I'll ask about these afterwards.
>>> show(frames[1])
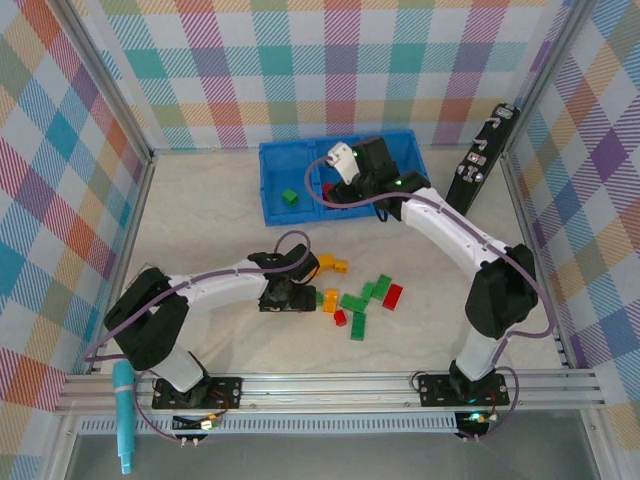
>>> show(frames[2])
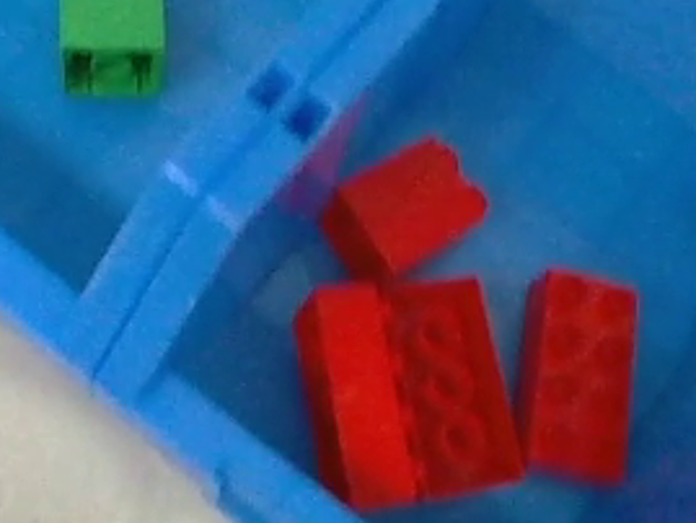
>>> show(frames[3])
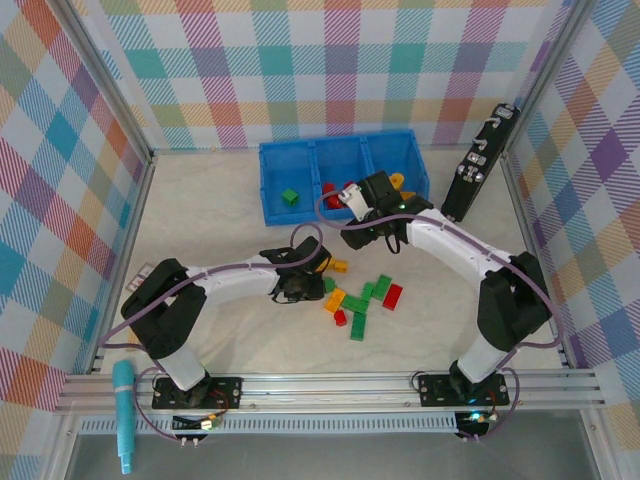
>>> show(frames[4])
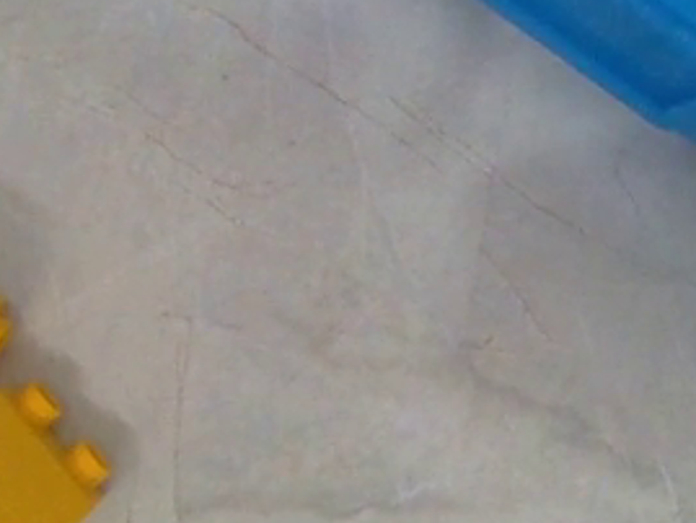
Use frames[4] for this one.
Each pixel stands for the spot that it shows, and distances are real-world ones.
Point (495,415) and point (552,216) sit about 2 in from each other.
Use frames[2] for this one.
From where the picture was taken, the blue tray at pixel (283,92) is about 9 in away.
